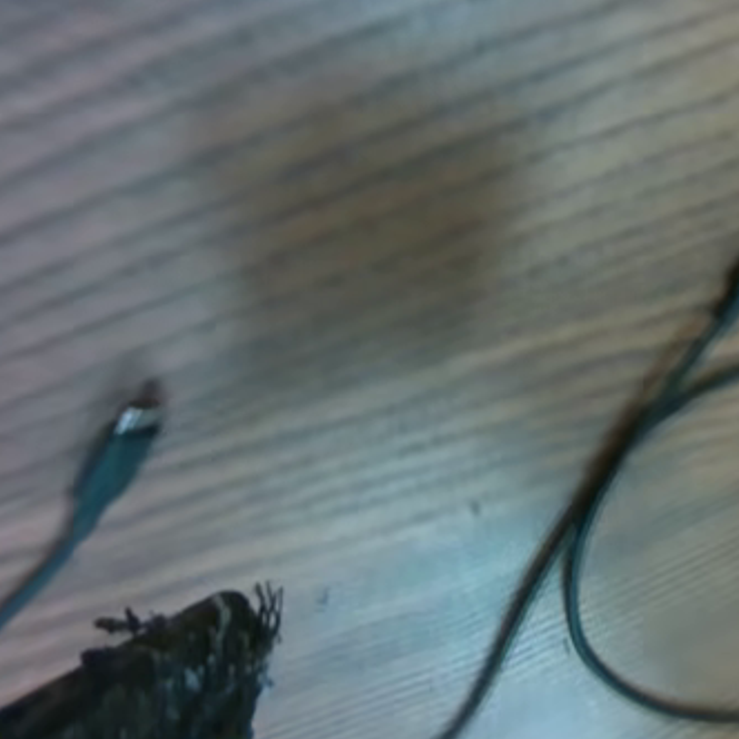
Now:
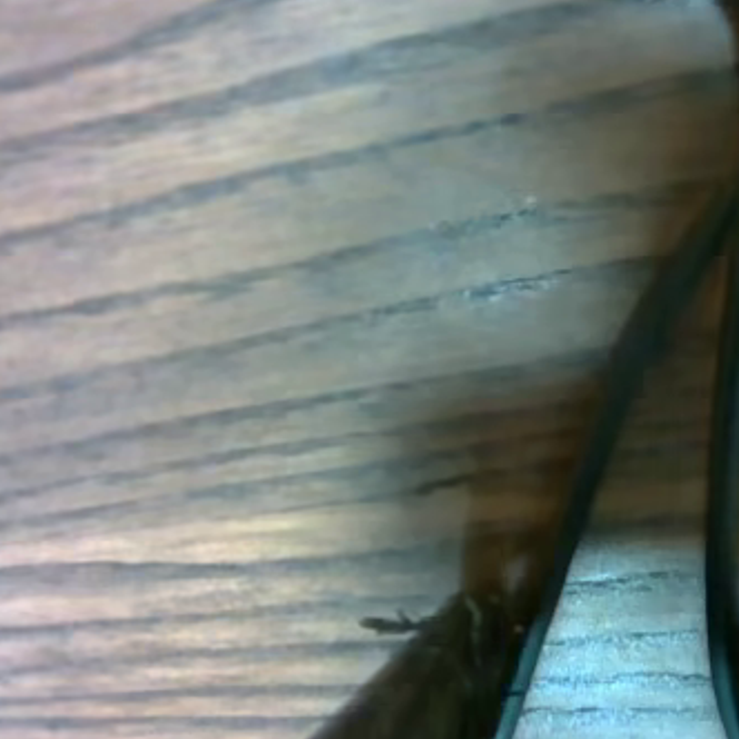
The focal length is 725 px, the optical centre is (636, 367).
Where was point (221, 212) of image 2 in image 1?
[332, 244]
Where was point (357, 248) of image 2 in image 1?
[398, 249]
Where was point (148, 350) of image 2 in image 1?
[299, 316]
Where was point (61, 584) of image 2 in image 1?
[258, 449]
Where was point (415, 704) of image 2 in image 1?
on the gripper
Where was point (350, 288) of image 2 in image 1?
[397, 268]
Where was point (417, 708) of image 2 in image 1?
on the gripper
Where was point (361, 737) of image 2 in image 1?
on the gripper
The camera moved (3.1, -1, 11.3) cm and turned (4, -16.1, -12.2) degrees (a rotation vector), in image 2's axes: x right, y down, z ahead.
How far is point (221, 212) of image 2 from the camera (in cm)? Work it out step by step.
Same point in image 1: (332, 244)
Lens distortion: small
With the camera's turn undone = (332, 244) rotated by (-4, 16.1, 12.2) degrees = (577, 266)
Shift in x = 577 - 221 = 356 px
Pixels from centre = 577 - 636 = -59 px
Depth = (focal length * move right - pixels from centre * move ahead) / shift = (725 * 3.1 - (-59) * 11.3) / 356 = (2247.5 - (-666.7)) / 356 = 2914.2 / 356 = 8.2 cm
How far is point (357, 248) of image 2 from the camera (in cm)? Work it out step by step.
Same point in image 1: (398, 249)
Lens distortion: small
With the camera's turn undone = (398, 249) rotated by (-4, 16.1, 12.2) degrees = (633, 281)
Shift in x = 633 - 357 = 276 px
Pixels from centre = 633 - 636 = -3 px
Depth = (focal length * move right - pixels from centre * move ahead) / shift = (725 * 3.1 - (-3) * 11.3) / 276 = (2247.5 - (-33.9)) / 276 = 2281.4 / 276 = 8.3 cm
